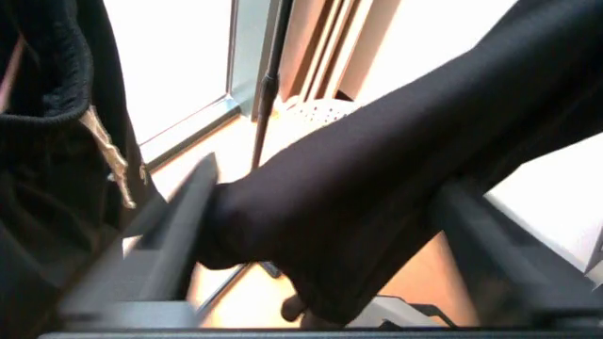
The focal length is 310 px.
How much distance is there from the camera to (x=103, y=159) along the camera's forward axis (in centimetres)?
28.2

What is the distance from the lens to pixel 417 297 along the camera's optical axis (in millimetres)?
1244

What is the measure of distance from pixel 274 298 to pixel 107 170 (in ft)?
3.19

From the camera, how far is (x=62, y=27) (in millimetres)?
220

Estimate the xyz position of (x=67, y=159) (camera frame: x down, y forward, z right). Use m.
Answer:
(-0.006, 0.237, -0.184)

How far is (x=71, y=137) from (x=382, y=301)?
91.4cm

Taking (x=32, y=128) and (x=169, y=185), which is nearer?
(x=32, y=128)

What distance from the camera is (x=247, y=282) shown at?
1.14 metres

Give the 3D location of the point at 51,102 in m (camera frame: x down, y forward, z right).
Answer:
(-0.045, 0.208, -0.172)

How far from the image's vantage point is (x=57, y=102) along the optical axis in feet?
0.68

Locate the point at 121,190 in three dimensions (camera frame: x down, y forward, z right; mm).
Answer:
(26, 339, -201)

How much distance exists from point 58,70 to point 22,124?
7.1 centimetres

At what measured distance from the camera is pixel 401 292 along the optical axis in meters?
1.25

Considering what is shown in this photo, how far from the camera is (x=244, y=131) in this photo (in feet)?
4.93

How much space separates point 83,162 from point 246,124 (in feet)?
4.24

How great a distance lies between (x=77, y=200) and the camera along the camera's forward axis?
0.26 metres

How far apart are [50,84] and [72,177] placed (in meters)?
0.07

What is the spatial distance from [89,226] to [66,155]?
0.242 ft

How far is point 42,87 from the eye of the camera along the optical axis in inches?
8.62
